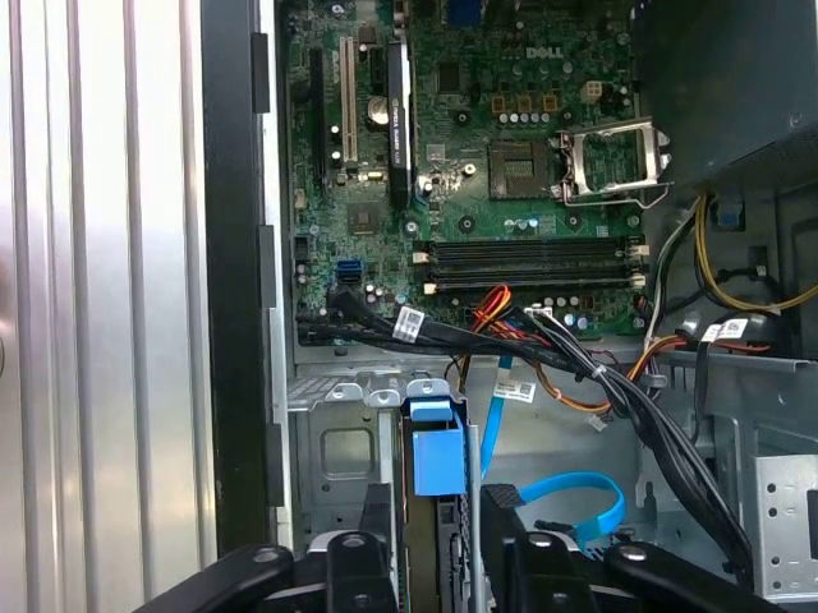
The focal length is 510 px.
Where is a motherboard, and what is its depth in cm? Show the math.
Pixel: (436, 111)
Edge pixels: (290, 169), (643, 169)
Size in pixels = 643 − 290 = 353 px
Physical size ≈ 24.3 cm
Depth = focal length × physical size ÷ size in pixels = 510 × 24.3 ÷ 353 = 35.1 cm
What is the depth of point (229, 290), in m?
0.188
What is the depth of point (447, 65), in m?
0.355
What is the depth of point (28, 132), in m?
0.359
